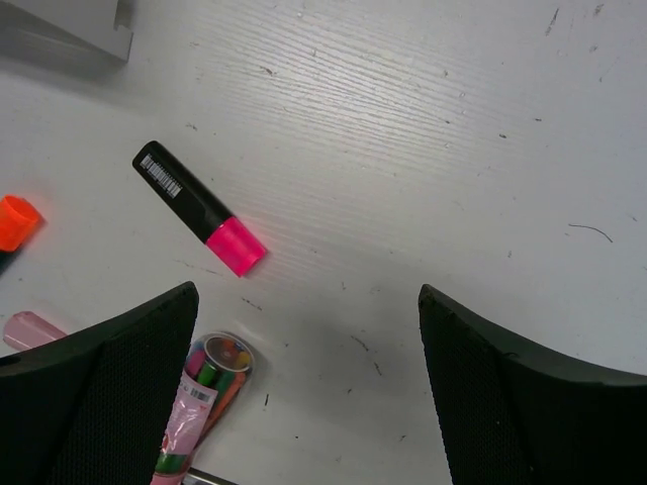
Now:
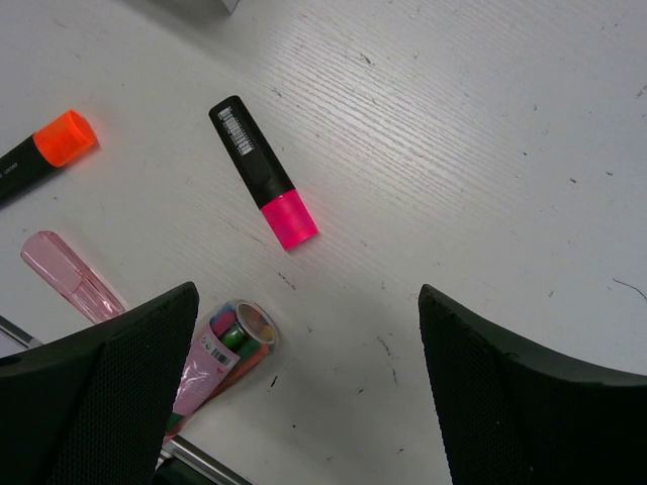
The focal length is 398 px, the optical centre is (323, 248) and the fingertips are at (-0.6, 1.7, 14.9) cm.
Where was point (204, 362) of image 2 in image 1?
[188, 401]
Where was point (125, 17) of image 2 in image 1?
[31, 92]
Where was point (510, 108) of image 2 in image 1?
[421, 80]
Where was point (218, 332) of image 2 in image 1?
[193, 373]
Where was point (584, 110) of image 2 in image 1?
[497, 62]
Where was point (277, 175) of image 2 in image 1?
[211, 207]
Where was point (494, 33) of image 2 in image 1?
[385, 8]
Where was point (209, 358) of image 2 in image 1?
[190, 398]
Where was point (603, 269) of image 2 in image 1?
[555, 215]
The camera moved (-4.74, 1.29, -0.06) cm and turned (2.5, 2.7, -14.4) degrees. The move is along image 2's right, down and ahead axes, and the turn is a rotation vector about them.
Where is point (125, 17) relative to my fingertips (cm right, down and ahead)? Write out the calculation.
Match in image 1: (31, 92)
Lens distortion: small
Without the rotation = (31, 92) rotated by (-2.5, -2.7, 14.4) degrees = (55, 36)
Shift in x = 55 - 125 = -70 px
Pixels from centre = 55 - 323 = -268 px
Depth = (focal length · move right - pixels from centre · move ahead) / shift = (398 · (-4.74) - (-268) · (-0.06)) / (-70) = (-1886.52 - 16.08) / (-70) = -1902.6 / (-70) = 27.2 cm
Right of the camera ≈ -13.7 cm
Down from the camera ≈ -16.0 cm
From the fingertips = (right, down, depth) - fingertips = (-13.7, -16.0, 27.2) - (-0.6, 1.7, 14.9) = (-13.1, -17.7, 12.3) cm
Between the fingers? no
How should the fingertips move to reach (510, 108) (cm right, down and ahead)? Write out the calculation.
Match in image 1: (421, 80)
Lens distortion: small
Without the rotation = (421, 80) rotated by (-2.5, -2.7, 14.4) degrees = (435, 128)
Shift in x = 435 - 510 = -75 px
Pixels from centre = 435 - 323 = 112 px
Depth = (focal length · move right - pixels from centre · move ahead) / shift = (398 · (-4.74) - 112 · (-0.06)) / (-75) = (-1886.52 - (-6.72)) / (-75) = -1879.8 / (-75) = 25.1 cm
Right of the camera = (x - centre x) · depth / focal length = (510 - 323) · 25.1 / 398 = 11.8 cm
Down from the camera = (y - centre y) · depth / focal length = (108 - 248) · 25.1 / 398 = -8.8 cm
From the fingertips = (right, down, depth) - fingertips = (11.8, -8.8, 25.1) - (-0.6, 1.7, 14.9) = (12.4, -10.5, 10.2) cm
Between the fingers? no
